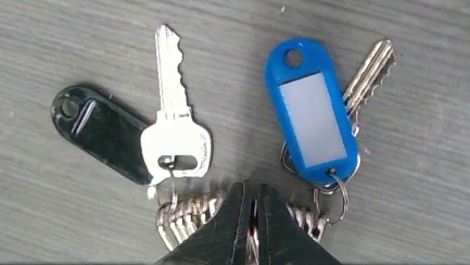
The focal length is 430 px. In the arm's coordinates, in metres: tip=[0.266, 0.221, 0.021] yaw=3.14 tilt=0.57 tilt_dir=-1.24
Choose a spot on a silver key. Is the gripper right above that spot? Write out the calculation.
Silver key: pixel (174, 129)
Spot straight below the gripper: (257, 189)
Gap right in the image ≈ -0.030 m
Gap up in the image ≈ 0.021 m
Image right, in the arm's axes = (cos(yaw), sin(yaw)) = (cos(3.14), sin(3.14)) = (-1.000, 0.002)
Image up, in the arm's axes = (-sin(yaw), cos(yaw)) = (-0.002, -1.000)
Move = gap right × image right + gap up × image up = -0.030 × (-1.000, 0.002) + 0.021 × (-0.002, -1.000) = (0.030, -0.021) m
Target = tip + move = (0.266, 0.221) + (0.030, -0.021) = (0.296, 0.200) m
Distance to move = √(0.030² + (-0.021)²) = 0.037 m
Lined up (within 0.02 m)? 0.037 ≥ 0.02, so no
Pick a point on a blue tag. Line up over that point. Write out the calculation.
Blue tag: pixel (309, 113)
Spot straight below the gripper: (257, 189)
Gap right in the image ≈ 0.018 m
Gap up in the image ≈ 0.030 m
Image right, in the arm's axes = (cos(yaw), sin(yaw)) = (cos(3.14), sin(3.14)) = (-1.000, 0.002)
Image up, in the arm's axes = (-sin(yaw), cos(yaw)) = (-0.002, -1.000)
Move = gap right × image right + gap up × image up = 0.018 × (-1.000, 0.002) + 0.030 × (-0.002, -1.000) = (-0.018, -0.030) m
Target = tip + move = (0.266, 0.221) + (-0.018, -0.030) = (0.248, 0.191) m
Distance to move = √((-0.018)² + (-0.030)²) = 0.035 m
Lined up before the move (within 0.02 m)? 0.035 ≥ 0.02, so no
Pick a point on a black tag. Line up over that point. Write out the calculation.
Black tag: pixel (102, 135)
Spot straight below the gripper: (257, 189)
Gap right in the image ≈ -0.057 m
Gap up in the image ≈ 0.018 m
Image right, in the arm's axes = (cos(yaw), sin(yaw)) = (cos(3.14), sin(3.14)) = (-1.000, 0.002)
Image up, in the arm's axes = (-sin(yaw), cos(yaw)) = (-0.002, -1.000)
Move = gap right × image right + gap up × image up = -0.057 × (-1.000, 0.002) + 0.018 × (-0.002, -1.000) = (0.057, -0.018) m
Target = tip + move = (0.266, 0.221) + (0.057, -0.018) = (0.323, 0.203) m
Distance to move = √(0.057² + (-0.018)²) = 0.060 m
Lined up before the move (within 0.02 m)? 0.060 ≥ 0.02, so no
